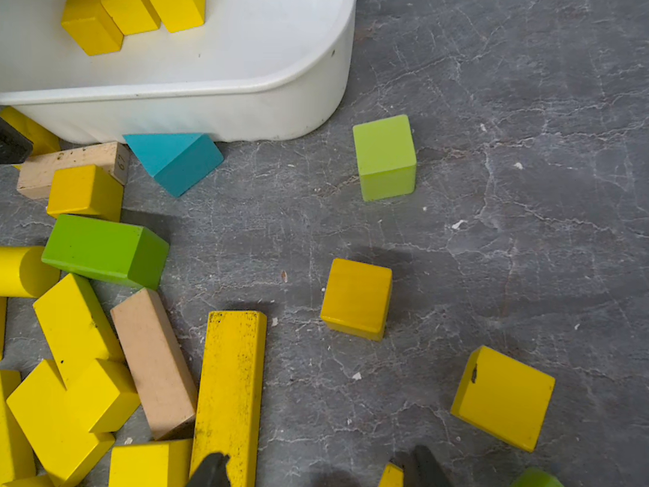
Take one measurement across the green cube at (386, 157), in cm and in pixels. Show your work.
Actual size ≈ 3.0 cm
Edge pixels: (357, 162), (415, 153)
Apparent size = √((415 − 357)² + (162 − 153)²) = 59 px
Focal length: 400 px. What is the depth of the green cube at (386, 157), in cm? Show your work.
Distance from the camera = focal length × actual size ÷ apparent size = 400 × 3.0 ÷ 59 = 20.3 cm
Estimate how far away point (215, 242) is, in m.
0.252
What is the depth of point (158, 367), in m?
0.217
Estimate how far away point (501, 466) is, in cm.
18.7
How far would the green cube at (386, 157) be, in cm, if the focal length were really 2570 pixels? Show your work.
Distance from the camera = focal length × actual size ÷ apparent size = 2570 × 3.0 ÷ 59 = 130.7 cm
